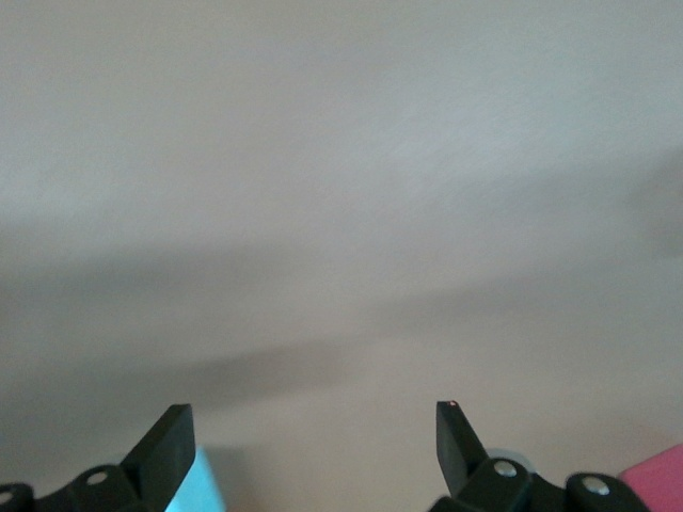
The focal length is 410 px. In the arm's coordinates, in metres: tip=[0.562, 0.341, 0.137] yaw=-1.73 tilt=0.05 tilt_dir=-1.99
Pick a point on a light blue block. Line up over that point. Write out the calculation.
Light blue block: at (197, 495)
Going straight down, the gripper lands at: (317, 313)
Error right in the image ≈ -0.085 m
Error up in the image ≈ -0.120 m
Image right, in the arm's axes = (cos(yaw), sin(yaw)) = (cos(-1.73), sin(-1.73)) = (-0.159, -0.987)
Image up, in the arm's axes = (-sin(yaw), cos(yaw)) = (0.987, -0.159)
Move = error right · image right + error up · image up = -0.085 · (-0.159, -0.987) + (-0.120) · (0.987, -0.159) = (-0.105, 0.103) m
New position = tip + move = (0.562, 0.341) + (-0.105, 0.103) = (0.457, 0.444) m
Distance to move = √((-0.105)² + 0.103²) = 0.147 m
Already lined up (within 0.02 m)? 0.147 ≥ 0.02, so no
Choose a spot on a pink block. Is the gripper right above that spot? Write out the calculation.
Pink block: at (655, 479)
Going straight down, the gripper lands at: (317, 313)
Error right in the image ≈ 0.266 m
Error up in the image ≈ -0.139 m
Image right, in the arm's axes = (cos(yaw), sin(yaw)) = (cos(-1.73), sin(-1.73)) = (-0.159, -0.987)
Image up, in the arm's axes = (-sin(yaw), cos(yaw)) = (0.987, -0.159)
Move = error right · image right + error up · image up = 0.266 · (-0.159, -0.987) + (-0.139) · (0.987, -0.159) = (-0.179, -0.240) m
New position = tip + move = (0.562, 0.341) + (-0.179, -0.240) = (0.383, 0.101) m
Distance to move = √((-0.179)² + (-0.240)²) = 0.299 m
Lined up (within 0.02 m)? 0.299 ≥ 0.02, so no
